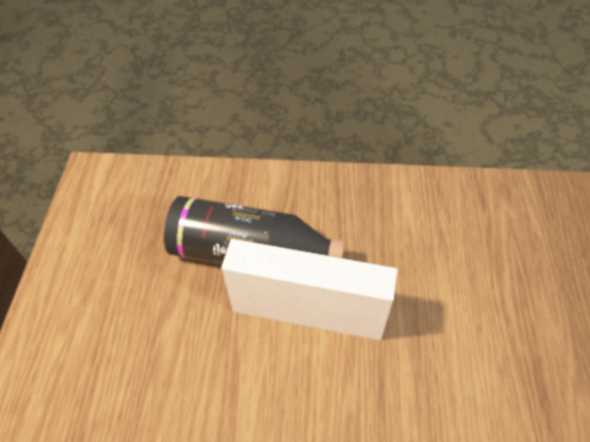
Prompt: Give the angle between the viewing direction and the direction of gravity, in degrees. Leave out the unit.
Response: 34

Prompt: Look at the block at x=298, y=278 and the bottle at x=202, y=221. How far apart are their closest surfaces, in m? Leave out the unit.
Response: 0.007

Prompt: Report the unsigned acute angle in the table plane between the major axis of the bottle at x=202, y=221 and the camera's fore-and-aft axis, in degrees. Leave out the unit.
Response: 77

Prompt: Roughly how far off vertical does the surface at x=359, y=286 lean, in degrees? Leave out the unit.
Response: 89

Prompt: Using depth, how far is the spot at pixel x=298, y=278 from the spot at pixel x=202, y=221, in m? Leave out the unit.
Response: 0.128

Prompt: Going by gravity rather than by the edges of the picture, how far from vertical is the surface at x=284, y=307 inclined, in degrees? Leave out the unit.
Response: 0

